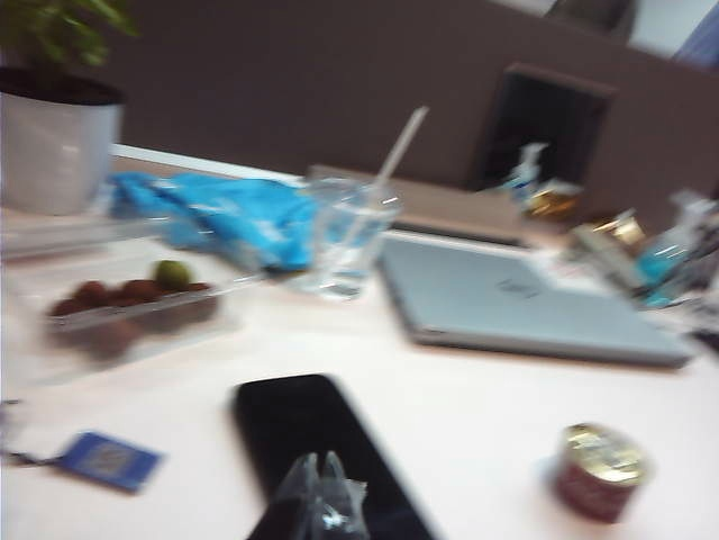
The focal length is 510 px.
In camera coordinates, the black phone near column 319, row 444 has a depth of 31.8 cm.
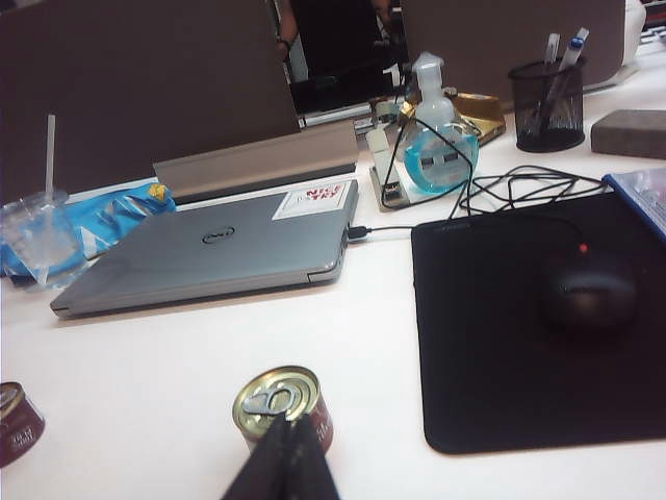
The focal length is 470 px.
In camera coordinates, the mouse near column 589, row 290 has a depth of 30.7 cm.
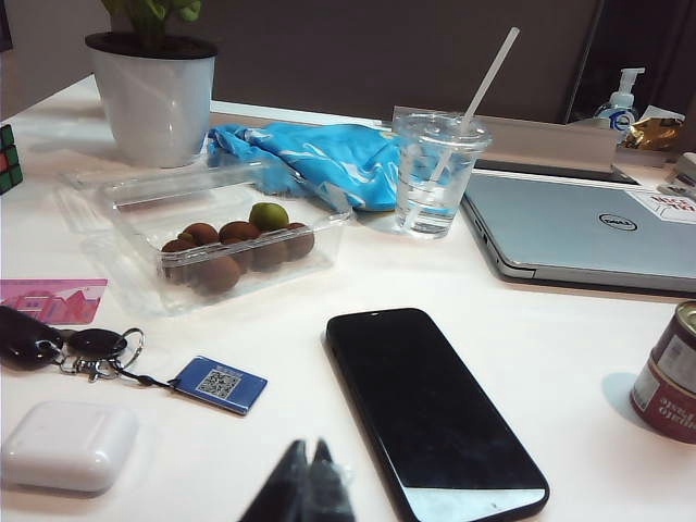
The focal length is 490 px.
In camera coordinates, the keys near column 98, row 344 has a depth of 30.1 cm.
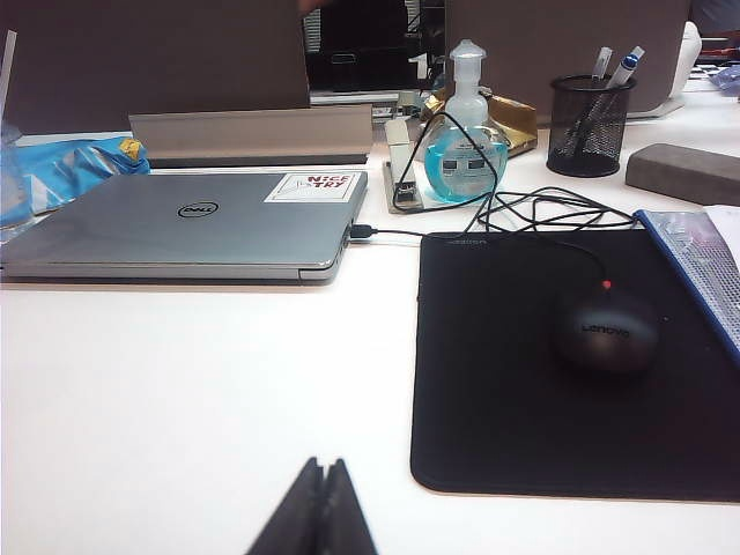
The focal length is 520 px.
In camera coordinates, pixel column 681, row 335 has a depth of 34.2 cm.
